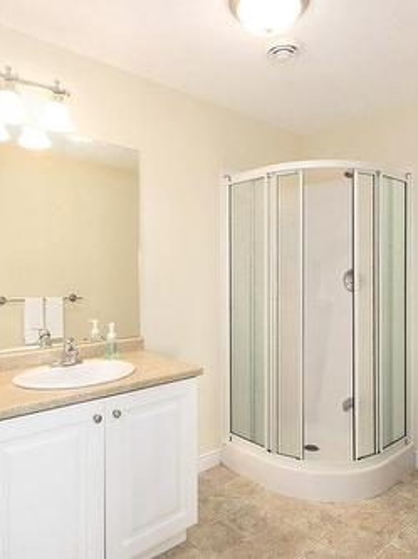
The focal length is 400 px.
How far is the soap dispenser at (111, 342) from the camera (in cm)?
214.1
